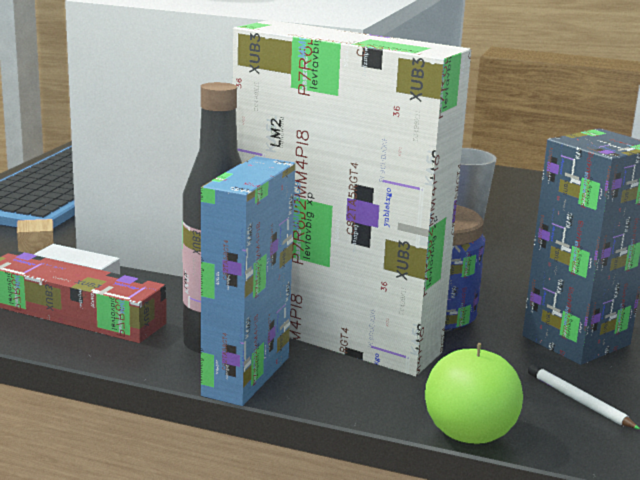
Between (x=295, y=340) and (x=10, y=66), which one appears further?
(x=10, y=66)

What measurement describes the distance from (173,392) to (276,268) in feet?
0.430

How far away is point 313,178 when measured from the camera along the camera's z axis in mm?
866

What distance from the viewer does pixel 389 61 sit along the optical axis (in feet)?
2.618

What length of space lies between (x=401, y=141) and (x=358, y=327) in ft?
0.570

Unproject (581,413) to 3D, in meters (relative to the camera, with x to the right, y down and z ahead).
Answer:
(0.211, 0.140, 0.828)

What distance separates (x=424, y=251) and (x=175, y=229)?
307 millimetres

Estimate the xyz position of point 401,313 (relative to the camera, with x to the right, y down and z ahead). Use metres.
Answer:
(0.068, 0.062, 0.861)

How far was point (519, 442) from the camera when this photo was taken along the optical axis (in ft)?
2.569

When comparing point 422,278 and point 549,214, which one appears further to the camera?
point 549,214

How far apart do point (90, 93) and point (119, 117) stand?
0.123 feet

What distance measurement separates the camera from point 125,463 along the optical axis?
220.9 centimetres

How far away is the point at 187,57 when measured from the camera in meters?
0.967

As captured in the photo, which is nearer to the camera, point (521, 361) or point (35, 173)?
point (521, 361)

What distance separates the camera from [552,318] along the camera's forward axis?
921mm

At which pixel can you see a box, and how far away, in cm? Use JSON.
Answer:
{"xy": [82, 296], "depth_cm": 91.7}

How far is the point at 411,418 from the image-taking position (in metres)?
0.809

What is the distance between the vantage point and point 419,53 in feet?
2.591
